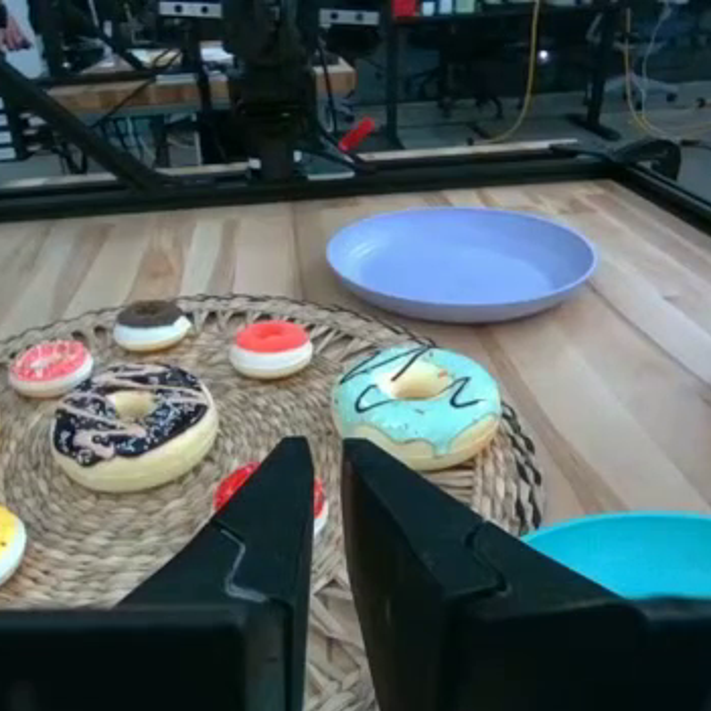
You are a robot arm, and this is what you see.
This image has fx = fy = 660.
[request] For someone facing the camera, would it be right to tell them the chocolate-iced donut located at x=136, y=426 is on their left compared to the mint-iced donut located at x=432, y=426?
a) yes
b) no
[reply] b) no
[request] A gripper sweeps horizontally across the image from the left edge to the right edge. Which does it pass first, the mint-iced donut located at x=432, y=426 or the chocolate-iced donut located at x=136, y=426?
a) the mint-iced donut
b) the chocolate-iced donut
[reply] b) the chocolate-iced donut
